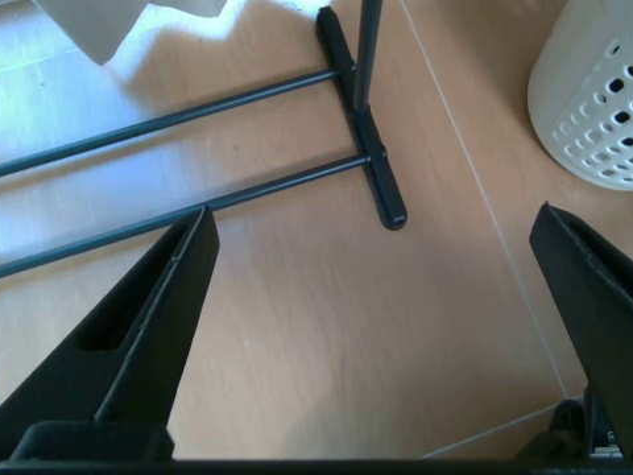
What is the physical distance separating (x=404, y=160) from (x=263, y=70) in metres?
0.300

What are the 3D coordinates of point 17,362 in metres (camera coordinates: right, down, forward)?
(-0.469, 0.196, 0.703)

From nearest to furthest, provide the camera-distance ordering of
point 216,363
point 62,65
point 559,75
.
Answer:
point 559,75
point 216,363
point 62,65

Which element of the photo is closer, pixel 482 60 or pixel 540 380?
pixel 540 380

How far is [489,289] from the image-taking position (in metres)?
0.686

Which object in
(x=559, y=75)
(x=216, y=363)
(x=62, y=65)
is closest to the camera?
(x=559, y=75)

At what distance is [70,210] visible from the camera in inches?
29.45

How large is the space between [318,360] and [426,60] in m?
0.560

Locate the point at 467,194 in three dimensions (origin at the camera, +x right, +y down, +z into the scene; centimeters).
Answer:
(25.7, -7.3, 71.9)

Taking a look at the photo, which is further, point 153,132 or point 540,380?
point 153,132

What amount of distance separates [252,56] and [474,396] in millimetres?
692

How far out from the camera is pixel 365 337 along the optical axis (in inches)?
26.82

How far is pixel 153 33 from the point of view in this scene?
2.628 feet

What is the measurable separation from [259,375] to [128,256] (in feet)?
0.946

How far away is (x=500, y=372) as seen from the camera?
2.164 feet

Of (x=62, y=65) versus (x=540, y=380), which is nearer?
(x=540, y=380)

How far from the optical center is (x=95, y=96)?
0.780m

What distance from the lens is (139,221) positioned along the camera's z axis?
736mm

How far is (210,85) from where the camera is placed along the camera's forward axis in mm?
778

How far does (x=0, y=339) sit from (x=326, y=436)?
0.538m

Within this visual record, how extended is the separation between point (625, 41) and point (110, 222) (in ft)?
2.500

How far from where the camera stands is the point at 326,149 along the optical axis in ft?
2.439

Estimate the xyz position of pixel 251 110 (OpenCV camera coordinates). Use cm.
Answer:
(-11.3, -22.3, 76.4)
